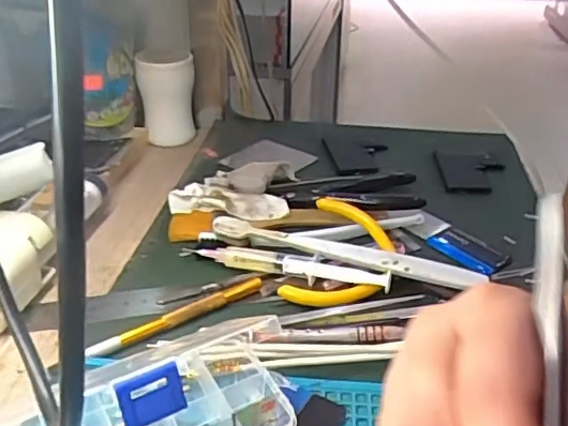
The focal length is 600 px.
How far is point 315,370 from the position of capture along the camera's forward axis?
0.323 meters

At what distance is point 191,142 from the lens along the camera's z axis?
23.51 inches

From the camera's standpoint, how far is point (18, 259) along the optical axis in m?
0.364

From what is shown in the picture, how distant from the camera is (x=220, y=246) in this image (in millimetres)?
415

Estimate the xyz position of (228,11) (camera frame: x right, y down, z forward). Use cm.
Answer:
(-4.8, -17.6, 52.3)

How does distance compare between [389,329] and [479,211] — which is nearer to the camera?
[389,329]

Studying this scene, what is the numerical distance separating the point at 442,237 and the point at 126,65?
31.8 cm

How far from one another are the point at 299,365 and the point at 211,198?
0.177 m

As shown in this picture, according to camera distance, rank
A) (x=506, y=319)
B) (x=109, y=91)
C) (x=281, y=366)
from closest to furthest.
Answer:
(x=506, y=319)
(x=281, y=366)
(x=109, y=91)

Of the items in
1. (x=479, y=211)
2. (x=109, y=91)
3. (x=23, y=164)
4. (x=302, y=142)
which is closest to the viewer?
(x=23, y=164)

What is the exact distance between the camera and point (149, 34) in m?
0.576

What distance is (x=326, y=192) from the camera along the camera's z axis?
0.488m

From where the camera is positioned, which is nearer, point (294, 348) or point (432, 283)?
point (294, 348)

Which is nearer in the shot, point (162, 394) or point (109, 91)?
point (162, 394)

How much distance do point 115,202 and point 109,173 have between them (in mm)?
24

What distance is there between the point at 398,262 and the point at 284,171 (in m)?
0.152

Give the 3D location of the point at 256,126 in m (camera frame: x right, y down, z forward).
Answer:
(-0.028, -0.090, 0.624)

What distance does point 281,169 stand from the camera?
496mm

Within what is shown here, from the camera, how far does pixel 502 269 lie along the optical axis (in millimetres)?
408

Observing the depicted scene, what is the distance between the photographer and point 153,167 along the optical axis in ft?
1.826

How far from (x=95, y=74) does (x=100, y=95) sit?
1.9cm

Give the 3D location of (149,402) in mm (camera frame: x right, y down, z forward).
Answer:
(-52, 73, 230)

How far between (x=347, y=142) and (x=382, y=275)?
226mm
